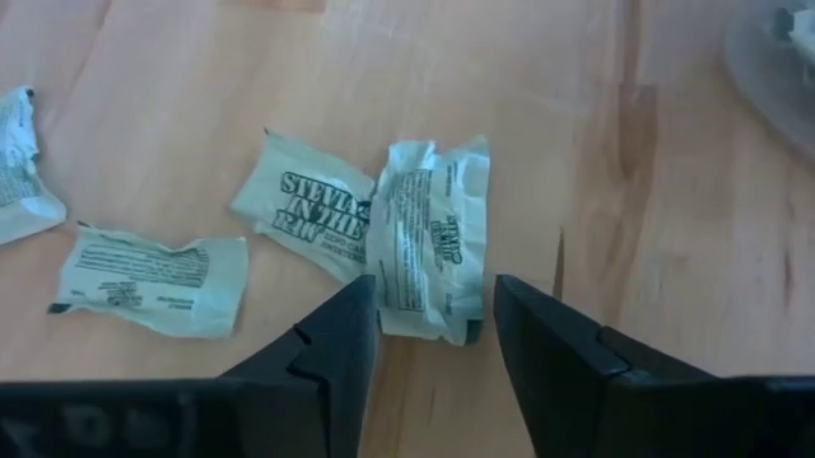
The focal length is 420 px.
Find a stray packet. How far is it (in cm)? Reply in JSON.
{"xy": [168, 288], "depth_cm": 11.7}
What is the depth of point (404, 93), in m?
0.131
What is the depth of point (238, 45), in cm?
14.5
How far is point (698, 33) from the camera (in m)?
0.124
